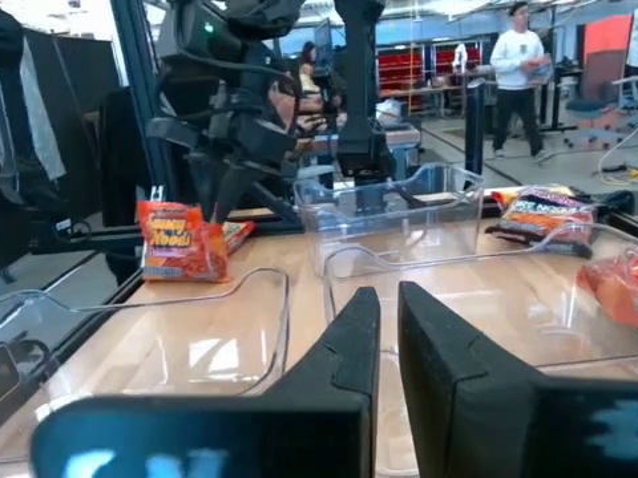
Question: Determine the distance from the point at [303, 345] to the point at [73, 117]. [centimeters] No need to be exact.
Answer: About 418 cm apart.

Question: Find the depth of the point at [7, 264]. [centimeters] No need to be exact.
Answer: It's about 322 cm away.

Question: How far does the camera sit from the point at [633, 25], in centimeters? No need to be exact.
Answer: Approximately 399 cm.

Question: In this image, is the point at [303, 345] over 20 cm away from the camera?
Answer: yep

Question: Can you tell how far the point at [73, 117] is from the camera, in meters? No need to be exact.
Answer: Maybe 3.84 m.

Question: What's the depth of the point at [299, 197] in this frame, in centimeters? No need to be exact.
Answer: It's about 59 cm away.

